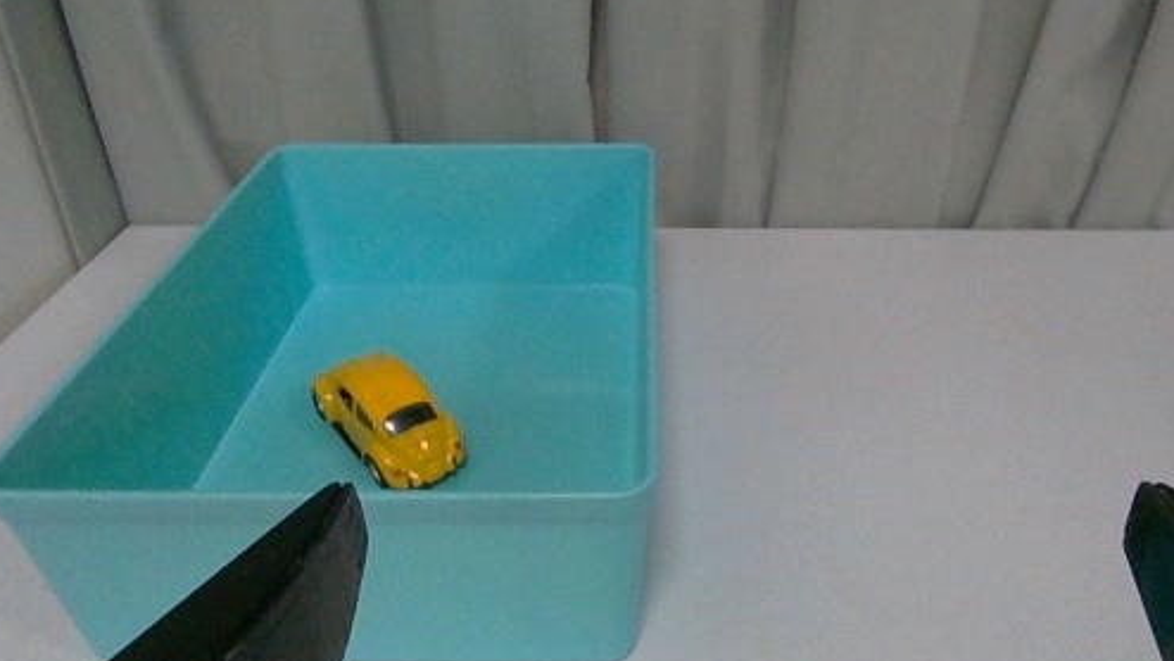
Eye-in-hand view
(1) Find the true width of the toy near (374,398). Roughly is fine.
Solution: 5 centimetres
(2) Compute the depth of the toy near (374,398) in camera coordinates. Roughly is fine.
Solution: 44 centimetres
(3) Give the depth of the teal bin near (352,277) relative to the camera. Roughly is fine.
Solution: 62 centimetres
